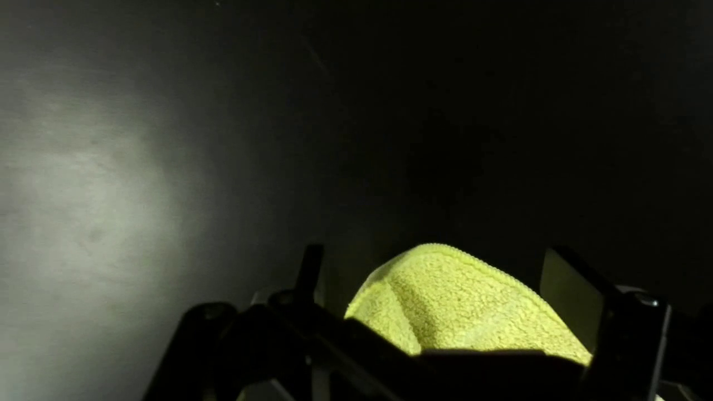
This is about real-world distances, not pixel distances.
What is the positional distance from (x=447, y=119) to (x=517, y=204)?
6.0cm

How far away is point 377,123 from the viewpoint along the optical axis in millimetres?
203

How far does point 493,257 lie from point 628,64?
114 millimetres

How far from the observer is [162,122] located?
0.666 feet

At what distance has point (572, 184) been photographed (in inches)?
8.40

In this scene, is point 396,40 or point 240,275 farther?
point 240,275

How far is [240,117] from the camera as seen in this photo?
0.202m

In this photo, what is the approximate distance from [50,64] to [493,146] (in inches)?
8.59

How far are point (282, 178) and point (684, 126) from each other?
0.669 ft

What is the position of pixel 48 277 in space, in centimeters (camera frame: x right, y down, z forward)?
(-17.3, 4.2, 22.9)

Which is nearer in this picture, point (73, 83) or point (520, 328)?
point (73, 83)

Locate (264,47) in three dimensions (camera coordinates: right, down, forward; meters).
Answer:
(-0.044, -0.073, 0.192)

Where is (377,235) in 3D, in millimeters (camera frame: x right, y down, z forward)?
(11, 18, 222)

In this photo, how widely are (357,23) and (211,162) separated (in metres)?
0.099

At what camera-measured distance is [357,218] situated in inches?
8.62

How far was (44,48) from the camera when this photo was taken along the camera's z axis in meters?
0.192

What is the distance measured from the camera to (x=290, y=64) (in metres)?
0.195

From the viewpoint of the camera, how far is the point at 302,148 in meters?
0.207

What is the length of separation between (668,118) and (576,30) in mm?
66

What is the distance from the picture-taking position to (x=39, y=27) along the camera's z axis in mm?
190
